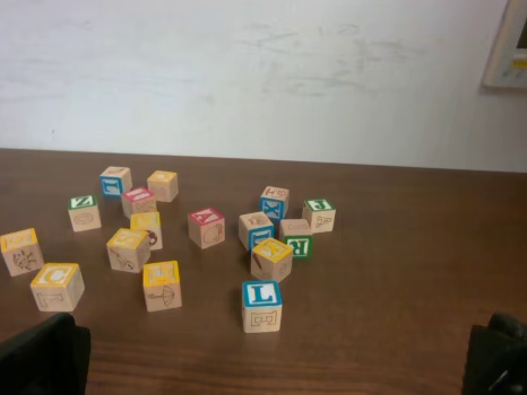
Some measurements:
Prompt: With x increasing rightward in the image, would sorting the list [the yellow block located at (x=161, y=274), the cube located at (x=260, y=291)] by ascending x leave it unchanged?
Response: yes

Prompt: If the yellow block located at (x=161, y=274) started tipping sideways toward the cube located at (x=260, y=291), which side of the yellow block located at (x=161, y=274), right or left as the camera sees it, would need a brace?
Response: right

